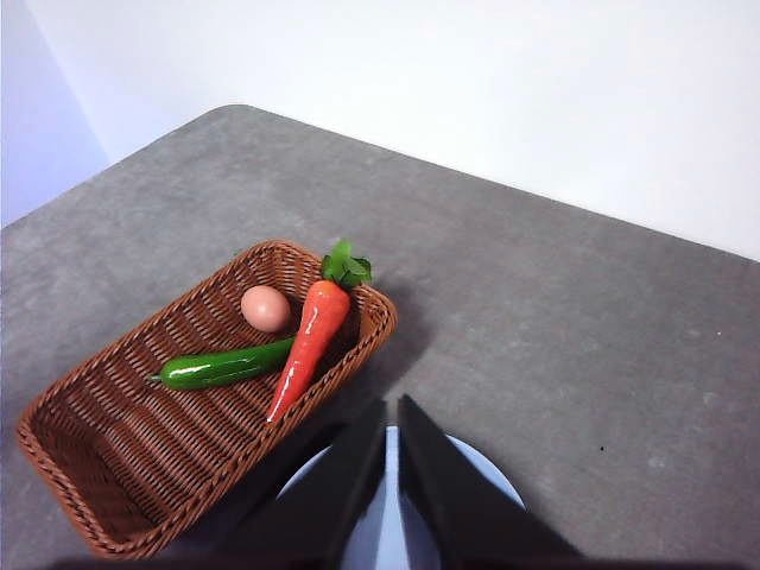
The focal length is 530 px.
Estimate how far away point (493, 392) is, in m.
0.49
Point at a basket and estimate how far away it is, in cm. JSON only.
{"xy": [135, 456], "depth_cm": 46.1}
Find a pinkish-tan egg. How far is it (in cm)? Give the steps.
Pixel: (265, 308)
Edge pixels: (247, 290), (283, 326)
Size in the image = √((283 − 247)² + (326 − 290)²) = 51 px
Physical size ≈ 5.2 cm
Distance from the camera = focal length × physical size / size in the image = 530 × 5.2 / 51 = 54.0 cm
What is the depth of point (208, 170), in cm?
81.5
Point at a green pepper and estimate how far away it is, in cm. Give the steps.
Pixel: (215, 368)
Edge pixels: (220, 352), (225, 383)
Size in the image = √((225 − 220)² + (383 − 352)²) = 31 px
Physical size ≈ 2.9 cm
Distance from the camera = focal length × physical size / size in the image = 530 × 2.9 / 31 = 49.6 cm
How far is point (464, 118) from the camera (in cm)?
69.8
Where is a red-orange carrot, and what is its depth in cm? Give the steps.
Pixel: (325, 305)
Edge pixels: (273, 398), (353, 257)
Size in the image = √((353 − 273)² + (398 − 257)²) = 162 px
Physical size ≈ 14.2 cm
Distance from the camera = focal length × physical size / size in the image = 530 × 14.2 / 162 = 46.5 cm
